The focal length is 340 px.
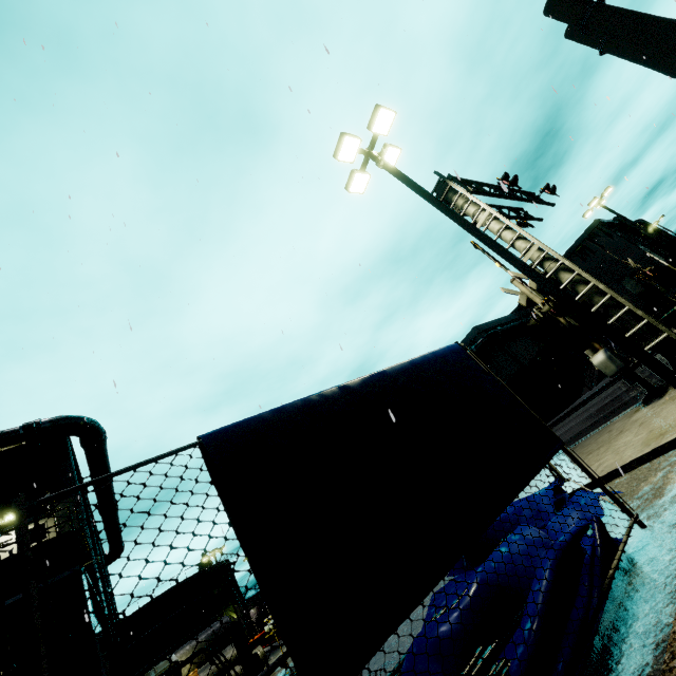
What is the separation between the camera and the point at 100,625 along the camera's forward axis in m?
12.7

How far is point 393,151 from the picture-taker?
420 inches

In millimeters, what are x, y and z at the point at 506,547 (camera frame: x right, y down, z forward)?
(2595, 3230, 5207)

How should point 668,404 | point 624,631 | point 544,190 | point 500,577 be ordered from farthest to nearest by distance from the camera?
point 544,190 > point 668,404 > point 500,577 > point 624,631

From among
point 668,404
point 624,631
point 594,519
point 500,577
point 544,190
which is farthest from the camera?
point 544,190

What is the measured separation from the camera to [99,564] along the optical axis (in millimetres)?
20125

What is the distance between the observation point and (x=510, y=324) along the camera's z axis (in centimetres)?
3588

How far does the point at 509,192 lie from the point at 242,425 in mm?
15330

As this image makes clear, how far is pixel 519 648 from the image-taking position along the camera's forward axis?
3.05 meters

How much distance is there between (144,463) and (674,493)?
6.23m

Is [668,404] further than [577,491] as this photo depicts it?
Yes

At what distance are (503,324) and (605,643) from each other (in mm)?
38452

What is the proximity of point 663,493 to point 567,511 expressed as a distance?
1.39 m

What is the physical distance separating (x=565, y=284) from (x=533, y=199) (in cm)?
760

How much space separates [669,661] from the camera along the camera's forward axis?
2.34 metres

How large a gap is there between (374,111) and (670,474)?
10.2 metres

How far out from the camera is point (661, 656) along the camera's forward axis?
8.15ft

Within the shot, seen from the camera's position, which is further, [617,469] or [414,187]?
[414,187]

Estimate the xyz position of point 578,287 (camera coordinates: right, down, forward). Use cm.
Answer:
(654, -136, 920)

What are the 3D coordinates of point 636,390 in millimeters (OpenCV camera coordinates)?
(12794, 2242, 14492)

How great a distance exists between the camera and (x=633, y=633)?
9.37 feet

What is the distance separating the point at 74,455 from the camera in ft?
66.8

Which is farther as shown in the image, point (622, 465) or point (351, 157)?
point (351, 157)
